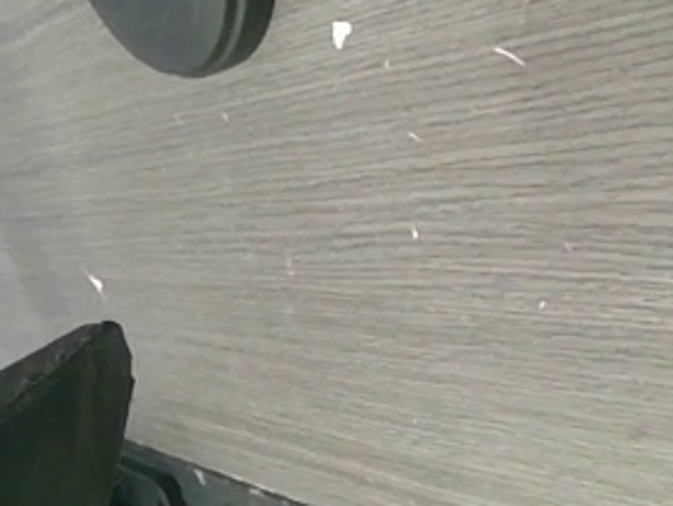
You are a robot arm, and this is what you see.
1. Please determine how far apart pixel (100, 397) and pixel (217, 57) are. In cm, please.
roughly 21.5 cm
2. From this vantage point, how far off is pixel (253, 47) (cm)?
Somewhere near 33.8 cm.
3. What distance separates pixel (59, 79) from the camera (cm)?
Looks like 47.3 cm.
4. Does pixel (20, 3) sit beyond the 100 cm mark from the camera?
No.
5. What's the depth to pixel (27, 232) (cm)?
Approximately 59.2 cm.
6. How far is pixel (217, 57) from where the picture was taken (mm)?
Pixel (217, 57) sits about 338 mm away.
